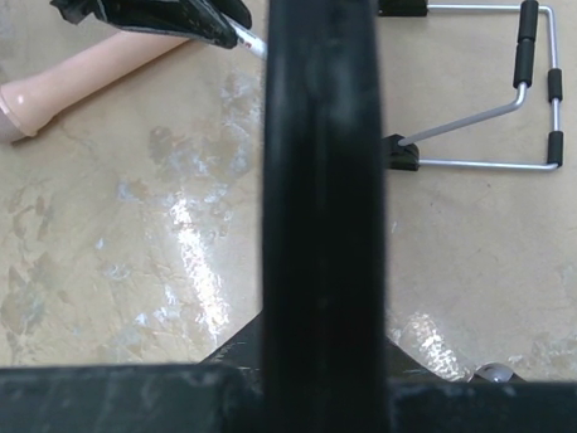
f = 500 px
So which is further, the point at (165, 71) or the point at (413, 222)?

The point at (165, 71)

So which is further, the point at (23, 10) or the point at (132, 358)?

The point at (23, 10)

So which is further, the point at (58, 144) or the point at (566, 345)?

The point at (58, 144)

Tell me how far into the scene the point at (72, 74) sits, measured from the camera.

0.443 metres

Estimate, in the real 3D scene, the distance from the point at (132, 358) to the point at (23, 10).

0.398 metres

Tell me how far it is between the point at (58, 144) and the point at (72, 74).

0.063 metres

